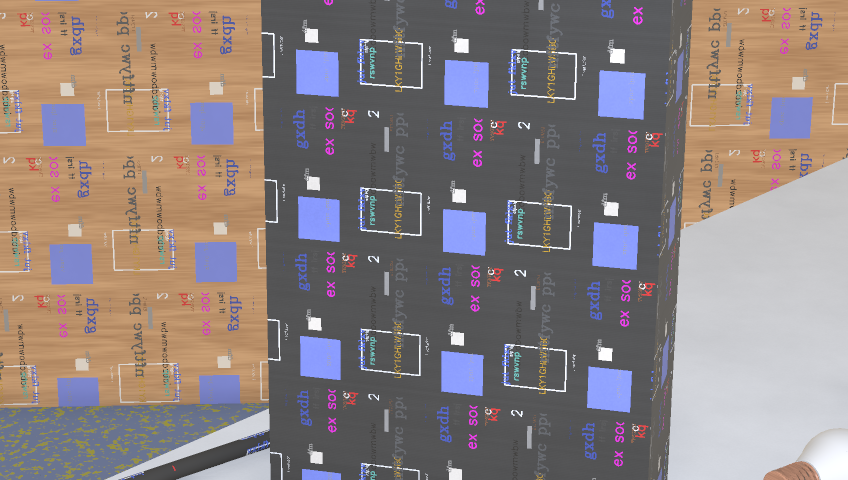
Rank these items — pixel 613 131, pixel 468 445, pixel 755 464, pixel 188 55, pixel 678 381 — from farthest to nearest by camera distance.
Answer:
pixel 188 55 → pixel 678 381 → pixel 755 464 → pixel 468 445 → pixel 613 131

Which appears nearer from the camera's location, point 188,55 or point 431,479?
point 431,479

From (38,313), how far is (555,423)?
245.7 cm

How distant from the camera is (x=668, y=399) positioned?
786 mm

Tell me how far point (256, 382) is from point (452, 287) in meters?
2.458

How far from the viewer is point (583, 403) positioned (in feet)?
2.426

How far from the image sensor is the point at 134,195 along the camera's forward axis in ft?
10.019

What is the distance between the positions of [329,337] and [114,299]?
7.858 feet

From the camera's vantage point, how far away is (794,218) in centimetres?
115.6

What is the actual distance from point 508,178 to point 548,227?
24 mm

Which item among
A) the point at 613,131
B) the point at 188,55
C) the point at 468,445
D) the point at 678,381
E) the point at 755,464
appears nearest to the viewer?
the point at 613,131

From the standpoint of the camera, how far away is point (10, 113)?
118.04 inches

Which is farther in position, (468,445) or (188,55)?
(188,55)

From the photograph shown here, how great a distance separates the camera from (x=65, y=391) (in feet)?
10.346

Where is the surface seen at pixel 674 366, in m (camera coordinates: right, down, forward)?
(0.122, 0.062, 0.933)

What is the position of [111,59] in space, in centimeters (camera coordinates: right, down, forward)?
(-48.6, -28.1, 298.1)

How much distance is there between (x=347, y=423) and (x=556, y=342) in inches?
3.73

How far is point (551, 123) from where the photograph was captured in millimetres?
708

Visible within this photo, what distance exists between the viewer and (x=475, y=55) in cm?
70.7

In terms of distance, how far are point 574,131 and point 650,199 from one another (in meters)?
0.038

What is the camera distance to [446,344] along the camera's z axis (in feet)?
2.450

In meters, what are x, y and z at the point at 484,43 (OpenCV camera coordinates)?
(0.022, -0.072, 0.705)
